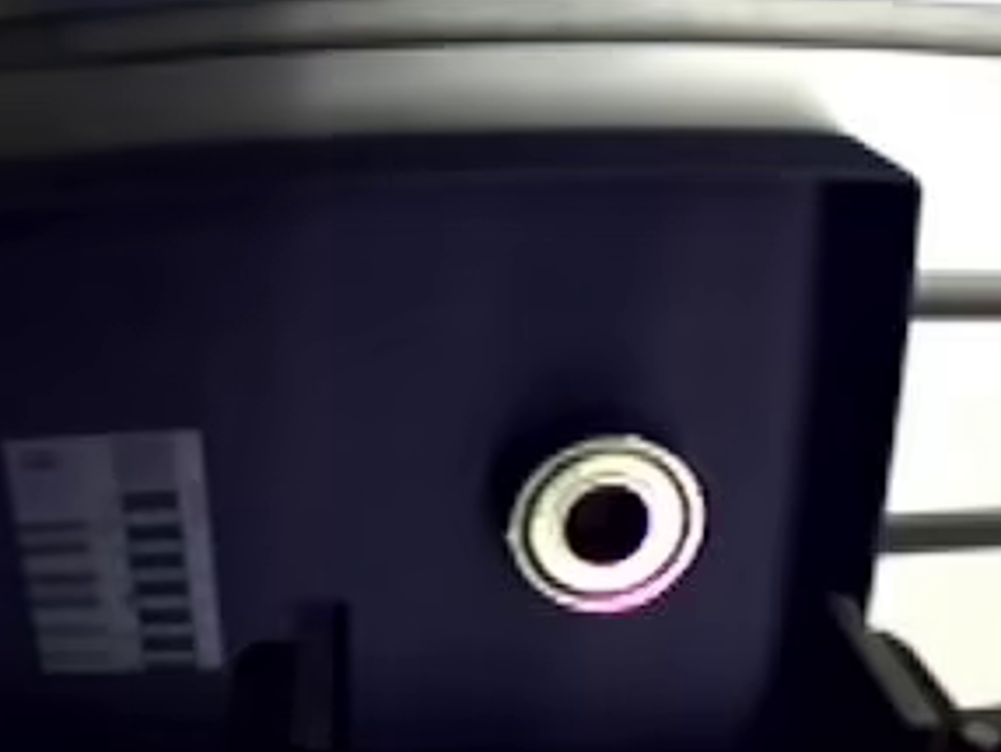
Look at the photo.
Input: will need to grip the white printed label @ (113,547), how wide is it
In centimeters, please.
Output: approximately 3.6cm
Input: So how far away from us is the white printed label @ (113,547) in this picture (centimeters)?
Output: approximately 24.5cm
